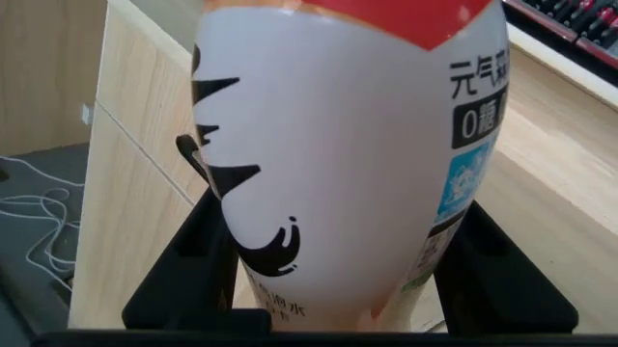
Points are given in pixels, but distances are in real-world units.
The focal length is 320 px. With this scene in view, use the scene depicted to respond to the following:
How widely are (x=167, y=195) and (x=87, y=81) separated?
43.12 inches

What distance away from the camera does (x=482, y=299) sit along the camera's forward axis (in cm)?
7.1

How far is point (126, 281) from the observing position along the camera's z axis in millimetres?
499

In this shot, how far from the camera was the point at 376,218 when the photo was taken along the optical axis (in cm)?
6.4

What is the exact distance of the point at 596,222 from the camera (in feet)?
1.754

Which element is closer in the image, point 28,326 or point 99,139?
point 99,139

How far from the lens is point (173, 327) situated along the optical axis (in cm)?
6.3

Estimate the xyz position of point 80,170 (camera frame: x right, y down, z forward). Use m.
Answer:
(-0.892, -0.011, 1.243)

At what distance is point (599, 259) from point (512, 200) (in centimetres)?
12.4

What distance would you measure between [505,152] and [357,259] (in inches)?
25.00

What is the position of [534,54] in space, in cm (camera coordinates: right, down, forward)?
(33.7, -17.7, 47.7)

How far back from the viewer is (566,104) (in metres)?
0.531

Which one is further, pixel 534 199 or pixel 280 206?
pixel 534 199

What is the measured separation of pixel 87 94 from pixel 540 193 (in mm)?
1432

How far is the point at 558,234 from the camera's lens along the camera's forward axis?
408mm

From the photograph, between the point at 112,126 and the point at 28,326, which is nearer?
the point at 112,126

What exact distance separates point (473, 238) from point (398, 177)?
42 millimetres

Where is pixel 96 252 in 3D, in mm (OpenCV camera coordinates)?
(-358, 133, 534)

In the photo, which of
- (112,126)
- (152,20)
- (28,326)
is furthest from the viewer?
(28,326)

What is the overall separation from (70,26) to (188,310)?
130.8 cm

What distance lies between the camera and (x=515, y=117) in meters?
0.572

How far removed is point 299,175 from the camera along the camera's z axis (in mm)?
61

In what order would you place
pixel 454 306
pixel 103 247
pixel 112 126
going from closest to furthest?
pixel 454 306, pixel 112 126, pixel 103 247
